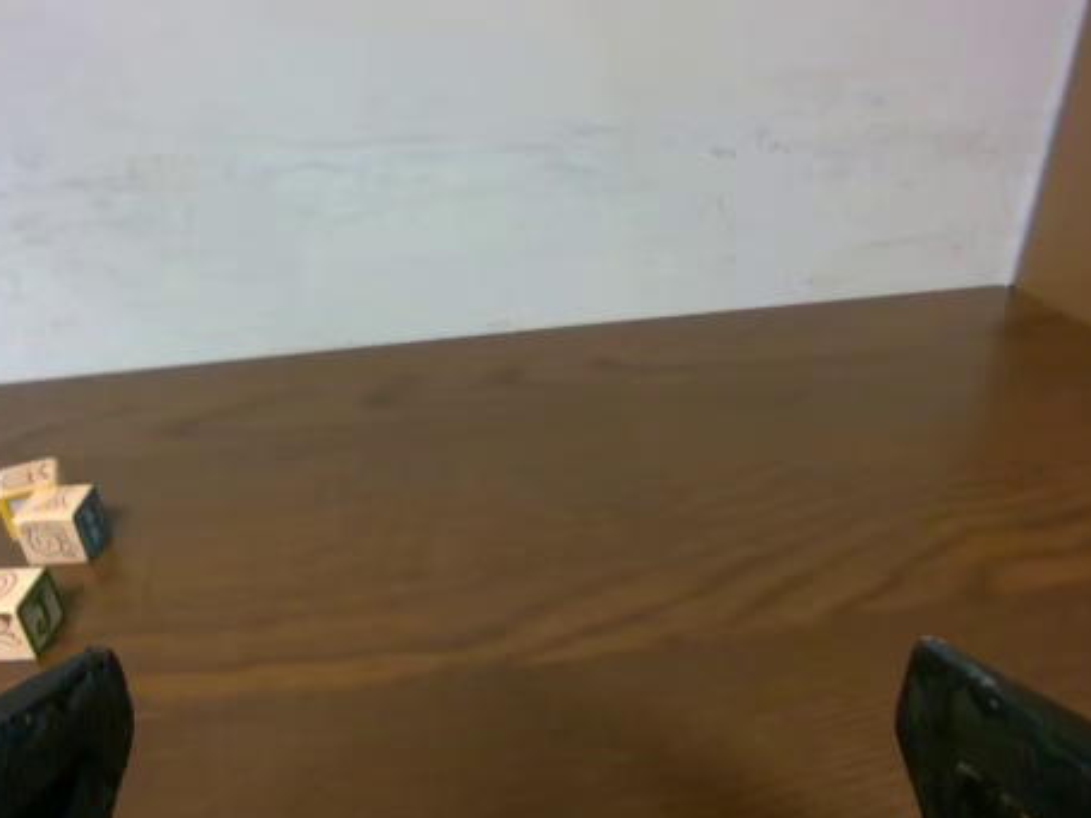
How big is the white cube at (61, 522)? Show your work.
True size ≈ 3.9 cm
Opposite edges: (56, 487), (67, 563)
Size in pixels = √((67 - 56)² + (563 - 487)²) = 77 px
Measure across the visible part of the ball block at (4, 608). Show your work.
True size ≈ 3.9 cm
Opposite edges: (2, 568), (7, 659)
Size in pixels = √((7 - 2)² + (659 - 568)²) = 91 px
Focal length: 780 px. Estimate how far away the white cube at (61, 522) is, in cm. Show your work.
Distance from the camera = focal length × true size / size in pixels = 780 × 3.9 / 77 = 39.5 cm
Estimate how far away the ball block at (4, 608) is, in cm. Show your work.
Distance from the camera = focal length × true size / size in pixels = 780 × 3.9 / 91 = 33.4 cm
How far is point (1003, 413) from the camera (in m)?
0.493
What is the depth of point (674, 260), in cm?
61.1
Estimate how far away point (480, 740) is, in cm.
29.5
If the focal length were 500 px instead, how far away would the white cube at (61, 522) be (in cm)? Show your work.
Distance from the camera = focal length × true size / size in pixels = 500 × 3.9 / 77 = 25.3 cm
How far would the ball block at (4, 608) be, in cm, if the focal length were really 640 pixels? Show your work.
Distance from the camera = focal length × true size / size in pixels = 640 × 3.9 / 91 = 27.4 cm
